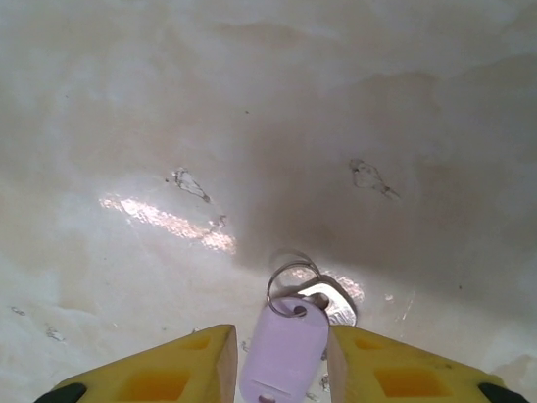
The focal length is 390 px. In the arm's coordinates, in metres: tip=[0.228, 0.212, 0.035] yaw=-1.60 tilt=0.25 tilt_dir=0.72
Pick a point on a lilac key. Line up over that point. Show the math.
Lilac key: pixel (282, 355)
Where the gripper would land: (296, 289)
Gap right in the image ≈ -0.004 m
Gap up in the image ≈ -0.025 m
Image right, in the arm's axes = (cos(yaw), sin(yaw)) = (cos(-1.60), sin(-1.60)) = (-0.029, -1.000)
Image up, in the arm's axes = (-sin(yaw), cos(yaw)) = (1.000, -0.029)
Move = gap right × image right + gap up × image up = -0.004 × (-0.029, -1.000) + (-0.025) × (1.000, -0.029) = (-0.025, 0.005) m
Goal = tip + move = (0.228, 0.212) + (-0.025, 0.005) = (0.203, 0.217) m
Length of the move = √((-0.025)² + 0.005²) = 0.025 m
Lined up before the move (within 0.02 m)? 0.025 ≥ 0.02, so no
